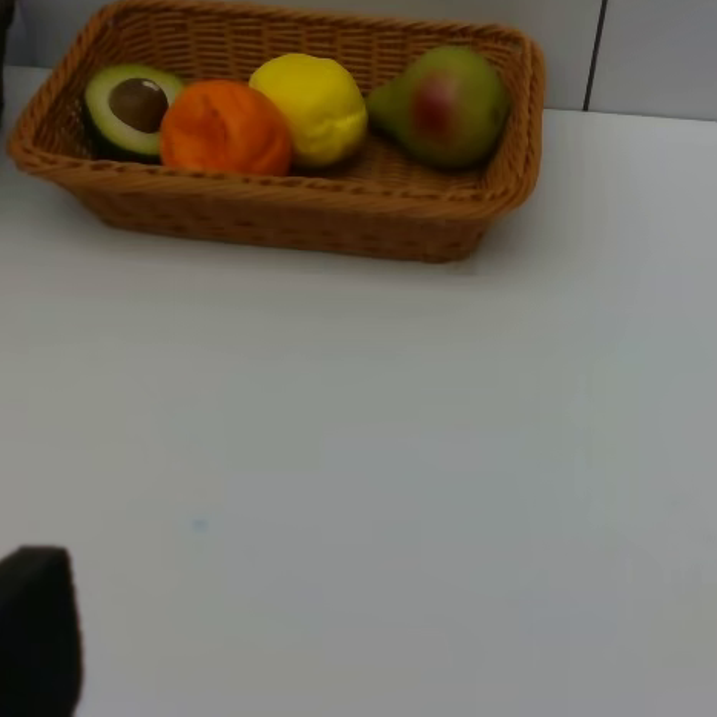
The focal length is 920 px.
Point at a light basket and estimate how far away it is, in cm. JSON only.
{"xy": [284, 211], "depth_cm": 49.4}
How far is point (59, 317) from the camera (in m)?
0.499
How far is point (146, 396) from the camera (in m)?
0.459
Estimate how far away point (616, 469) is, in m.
0.432
